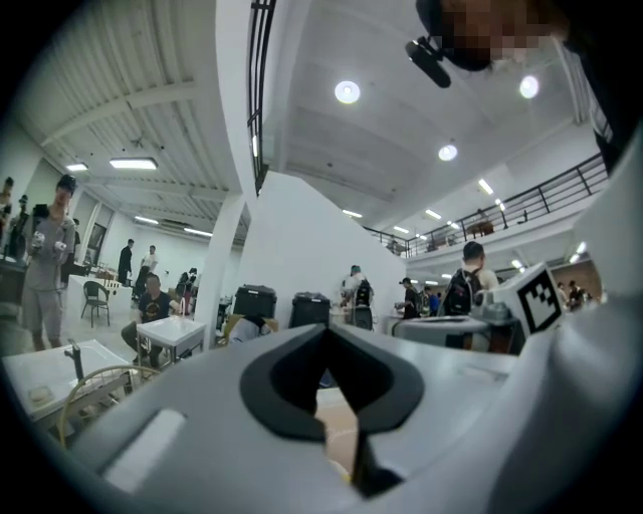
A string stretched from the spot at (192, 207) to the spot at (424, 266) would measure 7.52 m.
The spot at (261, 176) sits 3.28 m from the camera.
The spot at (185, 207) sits 2.96 m from the camera.
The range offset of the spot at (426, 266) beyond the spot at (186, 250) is 0.91 m.
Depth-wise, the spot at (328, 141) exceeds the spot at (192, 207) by 1.61 m.
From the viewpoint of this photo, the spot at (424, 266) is 5.04 m away.
